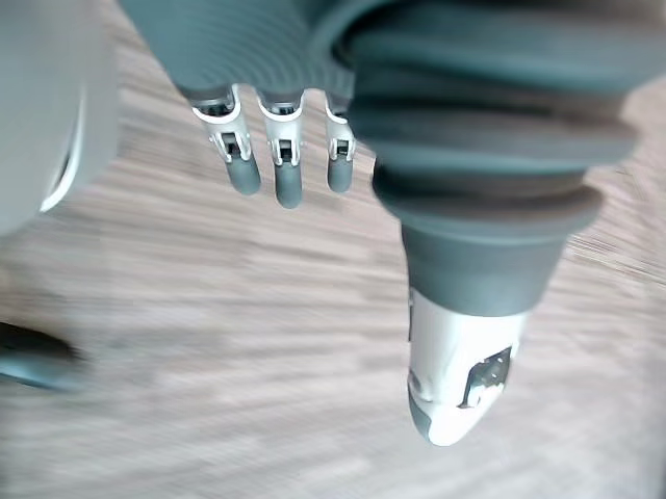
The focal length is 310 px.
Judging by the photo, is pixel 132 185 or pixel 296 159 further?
pixel 132 185

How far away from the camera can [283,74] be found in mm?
68

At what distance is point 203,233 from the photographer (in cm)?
55.2

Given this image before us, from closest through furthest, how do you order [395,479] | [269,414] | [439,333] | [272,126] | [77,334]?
[439,333]
[272,126]
[77,334]
[269,414]
[395,479]

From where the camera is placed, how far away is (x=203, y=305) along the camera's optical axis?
0.56 metres

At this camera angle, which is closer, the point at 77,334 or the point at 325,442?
the point at 77,334

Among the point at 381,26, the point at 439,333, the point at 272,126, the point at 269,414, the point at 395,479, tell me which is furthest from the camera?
the point at 395,479

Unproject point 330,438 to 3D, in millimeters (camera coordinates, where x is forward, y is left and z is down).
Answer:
(730, 25, 420)

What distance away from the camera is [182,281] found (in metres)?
0.54

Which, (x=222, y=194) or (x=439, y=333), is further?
(x=222, y=194)

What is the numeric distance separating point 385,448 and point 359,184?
2.243 ft

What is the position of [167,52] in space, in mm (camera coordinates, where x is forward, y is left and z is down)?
(65, 36, -43)

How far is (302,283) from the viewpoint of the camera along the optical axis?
66.2 cm

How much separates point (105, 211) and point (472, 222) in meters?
0.57

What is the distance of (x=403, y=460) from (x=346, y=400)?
0.957ft

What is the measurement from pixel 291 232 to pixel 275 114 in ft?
1.67

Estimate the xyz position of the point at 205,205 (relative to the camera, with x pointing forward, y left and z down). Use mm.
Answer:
(549, 237, -92)

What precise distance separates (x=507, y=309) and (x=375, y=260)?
703 millimetres

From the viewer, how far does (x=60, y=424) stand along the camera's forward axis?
464 mm

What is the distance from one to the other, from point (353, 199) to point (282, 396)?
454mm

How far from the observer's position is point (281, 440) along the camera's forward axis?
661mm

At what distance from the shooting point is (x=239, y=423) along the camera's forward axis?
610 millimetres

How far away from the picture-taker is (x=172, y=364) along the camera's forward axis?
1.766 feet
